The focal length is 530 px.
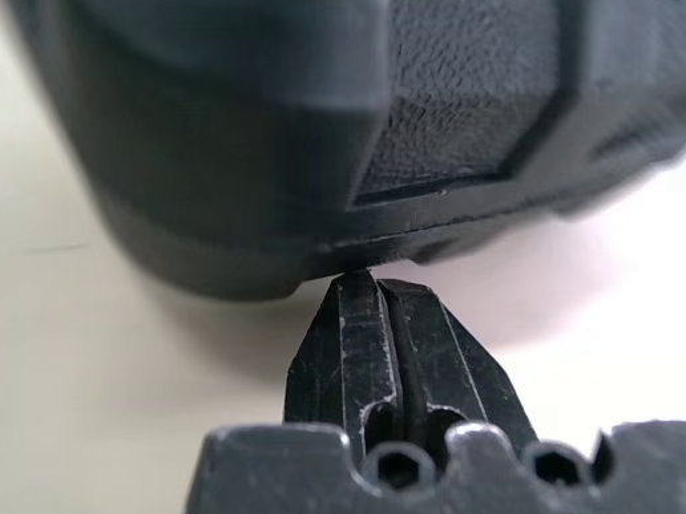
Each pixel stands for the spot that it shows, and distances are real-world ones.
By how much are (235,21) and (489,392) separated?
53 millimetres

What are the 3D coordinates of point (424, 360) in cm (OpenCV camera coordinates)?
(1.1, 1.4, 6.9)

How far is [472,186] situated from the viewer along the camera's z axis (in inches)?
2.99

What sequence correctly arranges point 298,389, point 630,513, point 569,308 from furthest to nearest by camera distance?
point 569,308
point 298,389
point 630,513

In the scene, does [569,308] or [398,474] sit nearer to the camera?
[398,474]

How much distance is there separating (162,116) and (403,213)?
0.114ft

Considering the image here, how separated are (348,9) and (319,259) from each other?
0.034 m

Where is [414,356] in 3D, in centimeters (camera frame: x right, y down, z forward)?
(1.0, 1.3, 7.0)

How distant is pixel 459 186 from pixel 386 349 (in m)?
0.026

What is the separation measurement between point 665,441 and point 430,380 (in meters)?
0.026

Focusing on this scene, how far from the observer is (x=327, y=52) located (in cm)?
6.3

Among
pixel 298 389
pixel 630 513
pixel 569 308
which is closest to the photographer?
pixel 630 513

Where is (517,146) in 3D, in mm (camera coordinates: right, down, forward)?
(24, -15, 71)

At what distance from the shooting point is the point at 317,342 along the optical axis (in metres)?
0.073

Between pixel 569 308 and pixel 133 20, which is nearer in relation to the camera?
pixel 133 20

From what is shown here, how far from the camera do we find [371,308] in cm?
7.6

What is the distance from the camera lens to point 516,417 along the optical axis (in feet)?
0.200

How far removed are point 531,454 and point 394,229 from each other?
36 mm

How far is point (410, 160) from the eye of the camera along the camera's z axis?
6.7cm

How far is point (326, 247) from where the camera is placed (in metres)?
0.077

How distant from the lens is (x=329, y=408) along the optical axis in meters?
0.062

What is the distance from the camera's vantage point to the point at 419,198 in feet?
0.244

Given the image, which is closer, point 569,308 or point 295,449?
point 295,449
